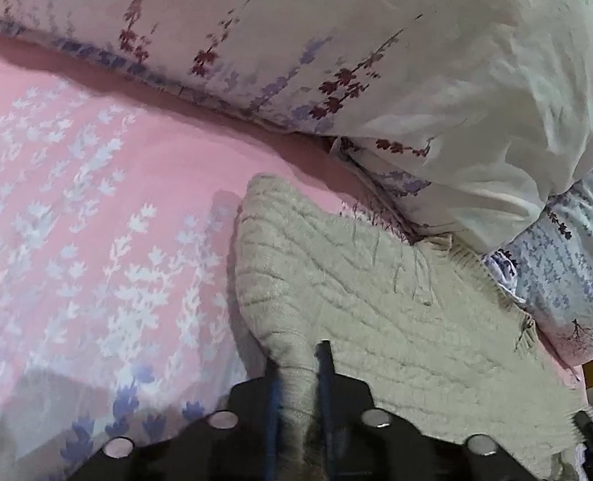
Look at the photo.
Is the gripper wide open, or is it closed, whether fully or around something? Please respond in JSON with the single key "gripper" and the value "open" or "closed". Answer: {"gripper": "closed"}
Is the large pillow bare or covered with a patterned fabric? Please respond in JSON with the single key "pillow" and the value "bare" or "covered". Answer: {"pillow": "covered"}
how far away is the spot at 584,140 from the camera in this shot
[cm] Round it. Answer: about 17 centimeters
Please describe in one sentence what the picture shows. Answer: The picture shows a black gripper at a piece of beige ribbed fabric, which lies on a pink bedsheet with a white and blue floral pattern beside a pale pillow decorated with dark red and purple sprigs.
